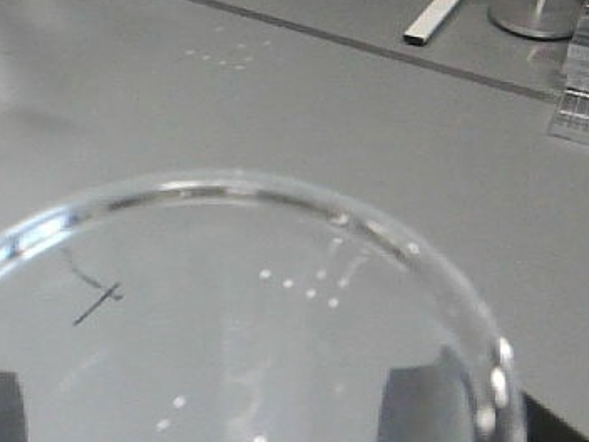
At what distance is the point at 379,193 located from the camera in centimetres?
183.6

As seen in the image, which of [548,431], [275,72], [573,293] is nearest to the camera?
[548,431]

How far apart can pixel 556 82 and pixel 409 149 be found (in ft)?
1.666

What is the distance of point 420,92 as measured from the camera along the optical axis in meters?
2.153

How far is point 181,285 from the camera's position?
0.119 meters

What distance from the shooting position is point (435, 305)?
110 mm

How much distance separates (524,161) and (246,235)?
6.288 feet

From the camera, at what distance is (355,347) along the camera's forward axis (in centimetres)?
11.6

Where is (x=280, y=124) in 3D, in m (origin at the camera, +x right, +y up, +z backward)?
(-0.035, 0.235, -2.013)

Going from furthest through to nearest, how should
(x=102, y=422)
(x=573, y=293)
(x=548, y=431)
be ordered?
1. (x=573, y=293)
2. (x=102, y=422)
3. (x=548, y=431)

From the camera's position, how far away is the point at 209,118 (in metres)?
2.022

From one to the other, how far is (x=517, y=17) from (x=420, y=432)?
246.9cm

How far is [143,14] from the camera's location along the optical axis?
95.16 inches

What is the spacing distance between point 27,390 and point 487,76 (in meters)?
2.217

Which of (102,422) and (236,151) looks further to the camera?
(236,151)

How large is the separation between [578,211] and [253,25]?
3.481 ft

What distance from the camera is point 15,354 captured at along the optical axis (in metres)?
0.111

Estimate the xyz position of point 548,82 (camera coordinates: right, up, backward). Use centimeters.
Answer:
(64.5, 35.7, -220.9)

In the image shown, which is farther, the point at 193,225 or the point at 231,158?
the point at 231,158

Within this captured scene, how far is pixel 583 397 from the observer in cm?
145.3

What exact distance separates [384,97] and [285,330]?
6.709 feet

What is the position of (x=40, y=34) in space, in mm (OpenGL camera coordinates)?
(-724, 537, -2300)

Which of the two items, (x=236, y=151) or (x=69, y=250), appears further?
(x=236, y=151)
